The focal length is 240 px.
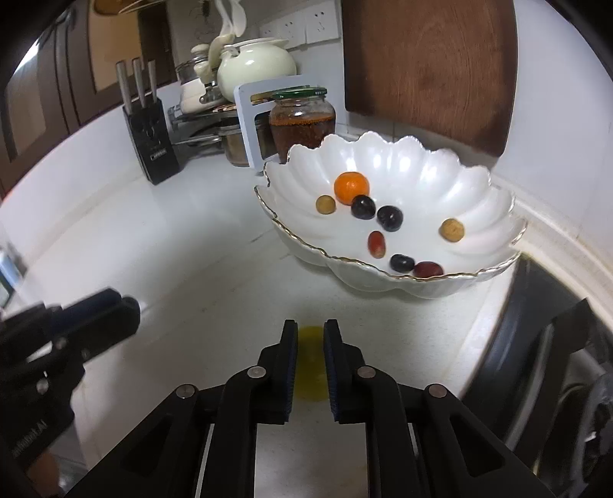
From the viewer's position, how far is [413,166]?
302 millimetres

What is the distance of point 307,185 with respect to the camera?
0.289 metres

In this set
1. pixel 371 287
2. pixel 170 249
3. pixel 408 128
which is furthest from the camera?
pixel 408 128

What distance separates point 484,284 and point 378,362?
139 millimetres

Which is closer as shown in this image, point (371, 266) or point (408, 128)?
point (371, 266)

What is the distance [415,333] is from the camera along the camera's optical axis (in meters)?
0.170

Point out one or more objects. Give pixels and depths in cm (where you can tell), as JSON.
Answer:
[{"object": "dark stove", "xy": [555, 344]}, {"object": "green apple", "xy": [312, 367]}, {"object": "white scalloped bowl", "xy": [345, 264], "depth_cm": 13.5}]

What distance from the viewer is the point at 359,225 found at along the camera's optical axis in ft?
0.841

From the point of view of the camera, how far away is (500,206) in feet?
0.642

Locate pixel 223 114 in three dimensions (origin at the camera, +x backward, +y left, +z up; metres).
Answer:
(-0.332, 0.150, 0.259)

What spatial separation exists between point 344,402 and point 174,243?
0.301m

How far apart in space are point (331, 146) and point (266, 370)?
0.310 metres

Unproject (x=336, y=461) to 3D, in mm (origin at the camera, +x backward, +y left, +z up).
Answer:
(-110, -17, -125)

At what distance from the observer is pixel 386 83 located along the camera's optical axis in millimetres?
258

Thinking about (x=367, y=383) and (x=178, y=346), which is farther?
(x=178, y=346)

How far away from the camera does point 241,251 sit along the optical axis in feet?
0.844

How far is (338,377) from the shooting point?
7.5cm

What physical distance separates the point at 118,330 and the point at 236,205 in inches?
10.65
